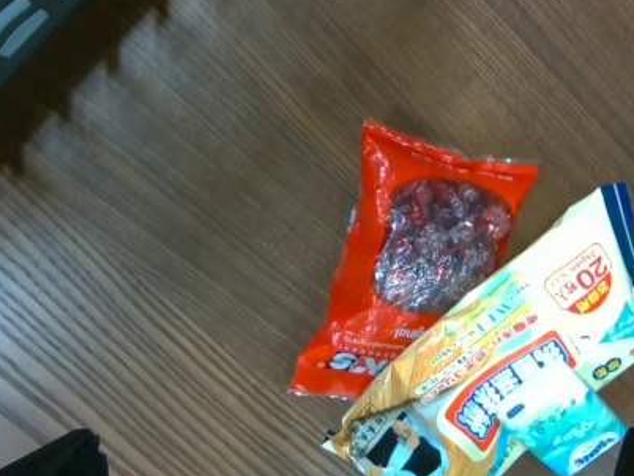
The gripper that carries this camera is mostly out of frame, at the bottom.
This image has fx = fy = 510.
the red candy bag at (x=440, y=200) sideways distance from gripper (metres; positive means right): +0.042
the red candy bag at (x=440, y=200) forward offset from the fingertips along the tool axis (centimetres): 19.6
